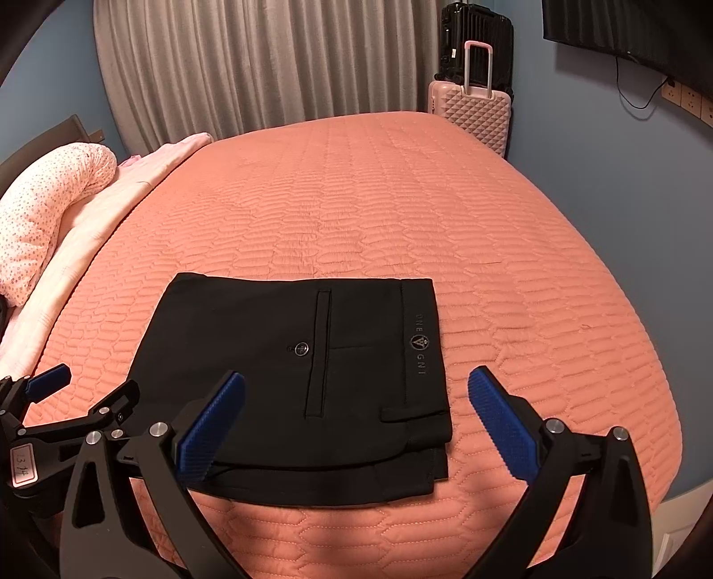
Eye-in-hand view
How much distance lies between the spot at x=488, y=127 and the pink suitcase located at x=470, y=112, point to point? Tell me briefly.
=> The distance from the spot at x=488, y=127 to the pink suitcase located at x=470, y=112 is 138 mm.
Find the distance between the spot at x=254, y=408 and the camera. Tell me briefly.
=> From the viewpoint of this photo, the spot at x=254, y=408 is 216 mm away.
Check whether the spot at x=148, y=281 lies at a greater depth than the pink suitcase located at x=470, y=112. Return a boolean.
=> false
